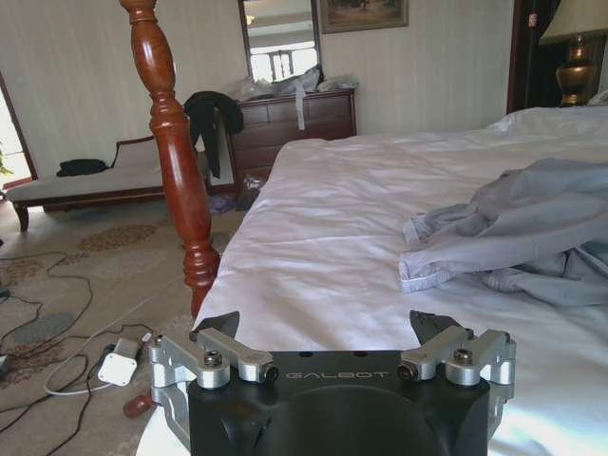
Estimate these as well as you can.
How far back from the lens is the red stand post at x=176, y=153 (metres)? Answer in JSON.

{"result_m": 0.85}

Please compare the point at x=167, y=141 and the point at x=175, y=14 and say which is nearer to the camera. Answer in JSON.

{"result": "point at x=167, y=141"}

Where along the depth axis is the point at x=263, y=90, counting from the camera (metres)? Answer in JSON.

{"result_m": 3.30}

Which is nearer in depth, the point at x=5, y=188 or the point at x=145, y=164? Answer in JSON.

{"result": "point at x=145, y=164"}

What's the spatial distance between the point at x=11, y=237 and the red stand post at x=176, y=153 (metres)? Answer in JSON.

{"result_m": 3.30}

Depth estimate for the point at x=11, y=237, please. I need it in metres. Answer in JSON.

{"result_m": 3.23}

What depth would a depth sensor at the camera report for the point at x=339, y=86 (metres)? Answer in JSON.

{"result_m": 3.23}

